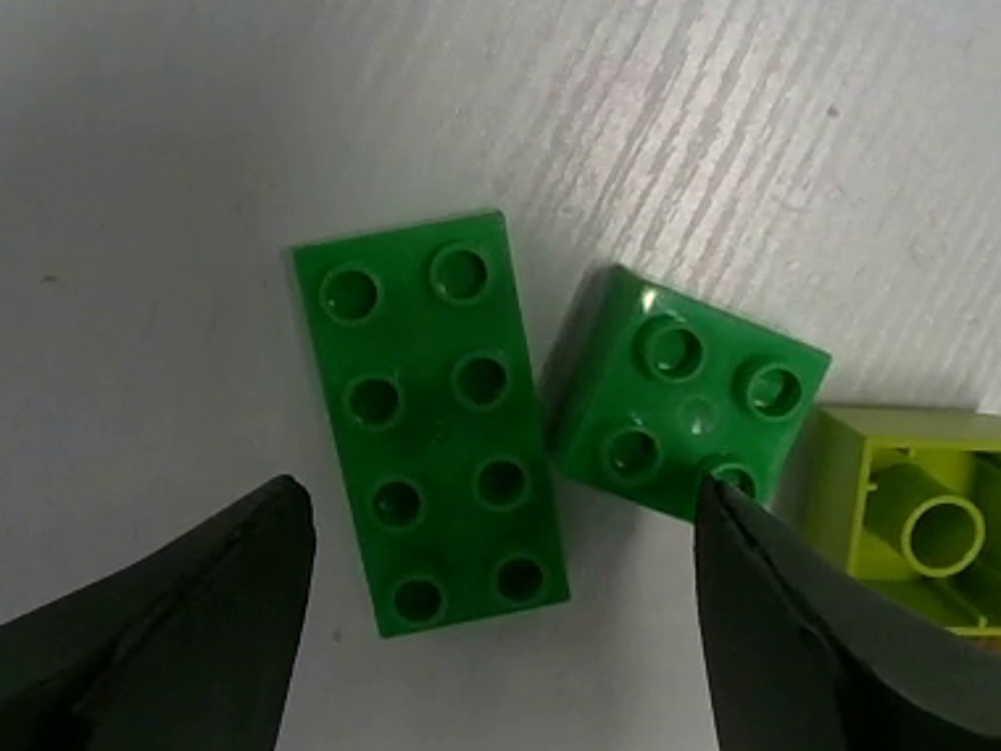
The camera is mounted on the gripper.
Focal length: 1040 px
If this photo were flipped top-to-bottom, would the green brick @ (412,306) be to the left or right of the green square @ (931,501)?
left
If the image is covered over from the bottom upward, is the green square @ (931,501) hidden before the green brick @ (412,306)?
yes
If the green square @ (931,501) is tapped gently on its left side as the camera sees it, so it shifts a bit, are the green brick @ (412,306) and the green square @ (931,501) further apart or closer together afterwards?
further apart
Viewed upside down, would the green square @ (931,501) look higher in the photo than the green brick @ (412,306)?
yes
